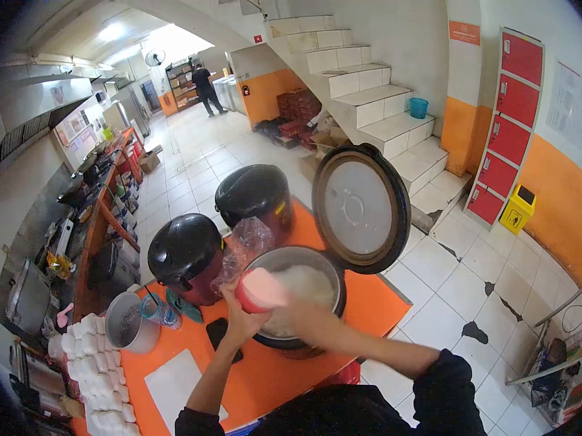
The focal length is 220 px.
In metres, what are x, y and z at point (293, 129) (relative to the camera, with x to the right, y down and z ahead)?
(0.023, -1.299, 3.087)

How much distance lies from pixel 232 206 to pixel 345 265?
403 millimetres

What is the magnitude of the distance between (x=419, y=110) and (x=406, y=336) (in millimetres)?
2110

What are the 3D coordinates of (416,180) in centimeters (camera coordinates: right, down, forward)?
(106.6, -32.2, 166.6)

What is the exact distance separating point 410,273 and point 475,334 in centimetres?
73.5

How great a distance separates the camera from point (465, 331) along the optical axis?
3.456 ft

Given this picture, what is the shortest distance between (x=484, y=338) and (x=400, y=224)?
1538mm

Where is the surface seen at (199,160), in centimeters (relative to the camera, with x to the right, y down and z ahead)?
(-157.6, -97.3, 351.8)

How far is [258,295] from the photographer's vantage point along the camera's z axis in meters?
0.39

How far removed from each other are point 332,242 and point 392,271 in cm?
128.0

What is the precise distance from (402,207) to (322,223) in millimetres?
240

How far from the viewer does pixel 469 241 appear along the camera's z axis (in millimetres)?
1523

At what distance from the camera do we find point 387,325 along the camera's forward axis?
599 millimetres

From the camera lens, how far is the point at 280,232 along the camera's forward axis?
0.74 m

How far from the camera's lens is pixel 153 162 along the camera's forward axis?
380.3cm

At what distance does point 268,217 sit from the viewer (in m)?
0.73

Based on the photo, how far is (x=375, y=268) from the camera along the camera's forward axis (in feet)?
1.36

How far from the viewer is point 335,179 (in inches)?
18.90
